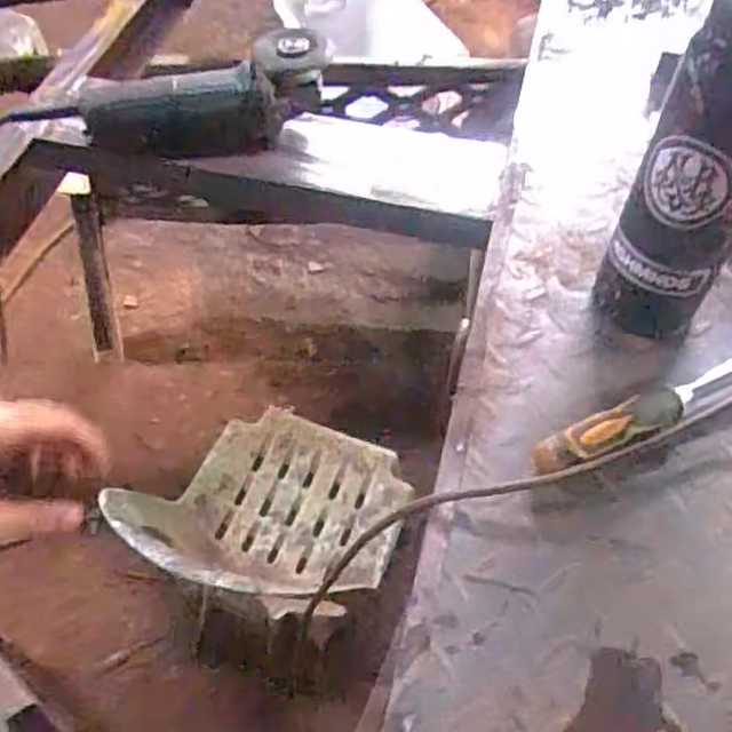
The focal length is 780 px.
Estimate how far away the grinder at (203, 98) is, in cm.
80.0
